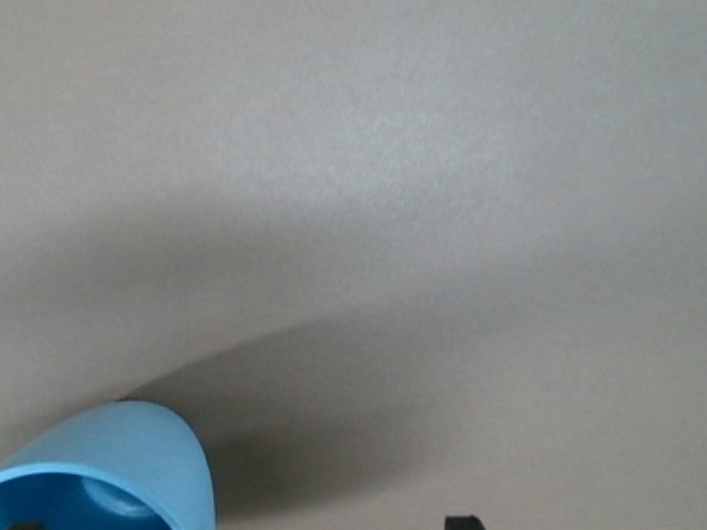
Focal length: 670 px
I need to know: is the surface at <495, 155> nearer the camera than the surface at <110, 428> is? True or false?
False
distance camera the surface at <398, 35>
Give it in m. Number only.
0.27
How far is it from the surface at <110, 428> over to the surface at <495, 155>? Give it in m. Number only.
0.18
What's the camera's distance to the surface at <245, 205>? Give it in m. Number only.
0.27
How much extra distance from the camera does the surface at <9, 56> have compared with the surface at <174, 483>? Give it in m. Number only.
0.06
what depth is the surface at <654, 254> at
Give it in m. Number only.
0.29
